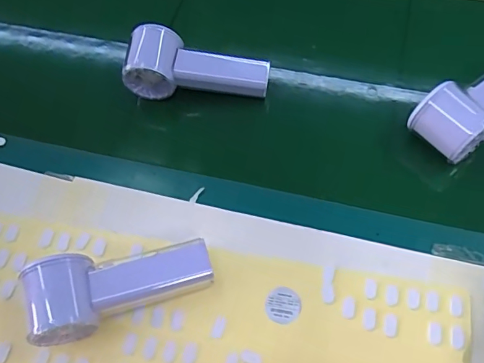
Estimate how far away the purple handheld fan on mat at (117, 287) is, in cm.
38.2
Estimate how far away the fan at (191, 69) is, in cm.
50.4
